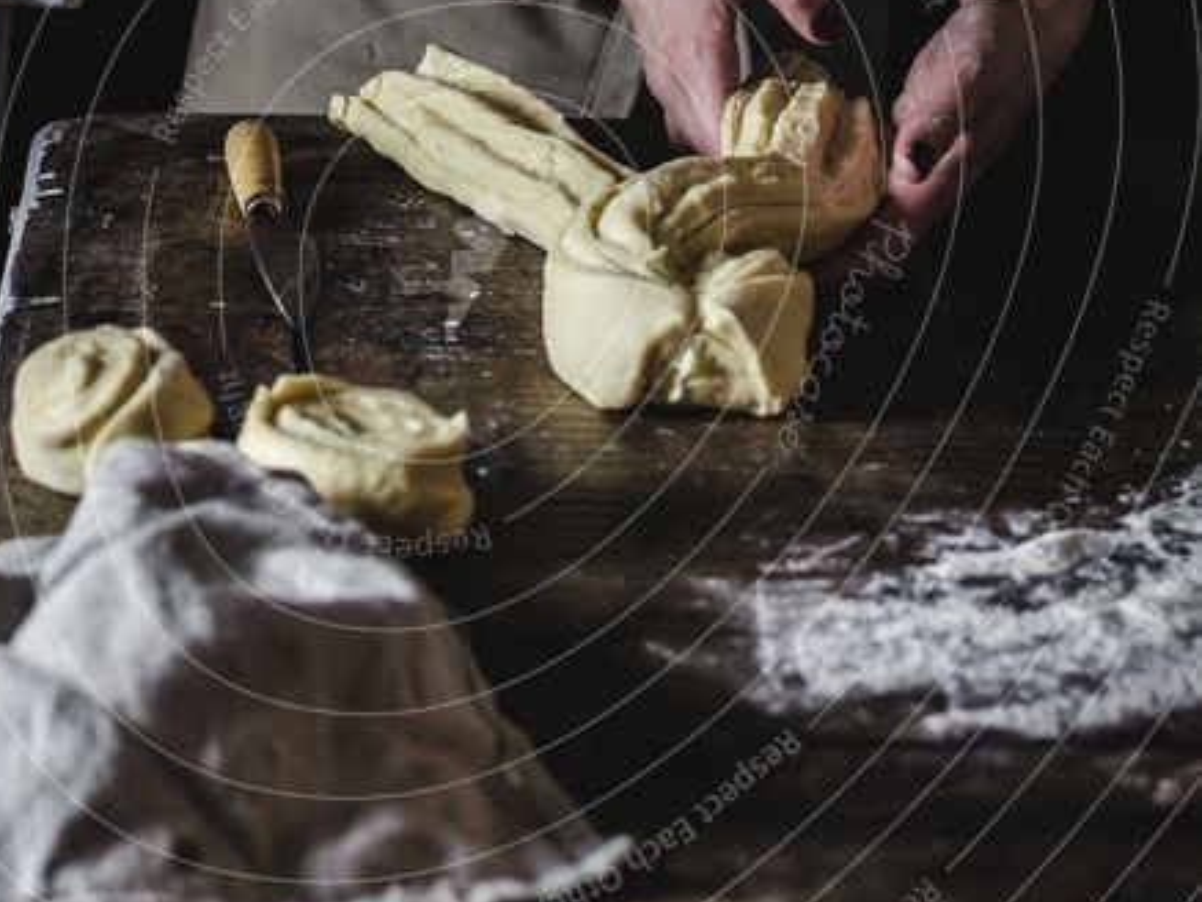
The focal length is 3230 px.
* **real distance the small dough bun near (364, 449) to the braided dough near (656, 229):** 0.23 m
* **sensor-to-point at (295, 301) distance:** 1.56 m
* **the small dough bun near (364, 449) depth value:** 1.37 m
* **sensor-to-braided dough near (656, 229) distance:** 1.53 m
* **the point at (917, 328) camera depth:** 1.60 m
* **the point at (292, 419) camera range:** 1.40 m
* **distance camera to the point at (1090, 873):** 1.22 m
